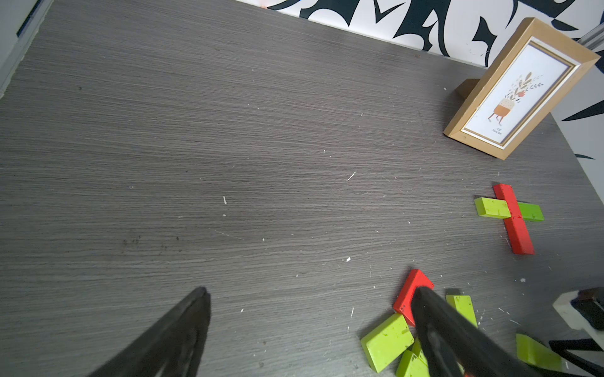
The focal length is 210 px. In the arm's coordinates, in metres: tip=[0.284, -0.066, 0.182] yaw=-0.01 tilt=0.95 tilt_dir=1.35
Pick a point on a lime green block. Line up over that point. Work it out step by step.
Lime green block: at (384, 343)
Spot straight below the gripper: (267, 294)
Gap right in the picture: about 0.137 m
Gap up in the picture: about -0.050 m
Picture right, in the arm's axes = (cos(yaw), sin(yaw)) = (cos(-0.01), sin(-0.01)) = (1.000, -0.010)
Picture up, in the arm's axes = (-sin(yaw), cos(yaw)) = (0.010, 1.000)
Move = gap right * picture right + gap up * picture up = 0.137 * (1.000, -0.010) + (-0.050) * (0.010, 1.000) = (0.137, -0.051) m
Goal = tip + move = (0.284, -0.066) + (0.137, -0.051) = (0.421, -0.117) m
Distance to move = sqrt(0.137^2 + (-0.051)^2) = 0.146 m
Lined up before the move (within 0.02 m)? 0.146 >= 0.02, so no
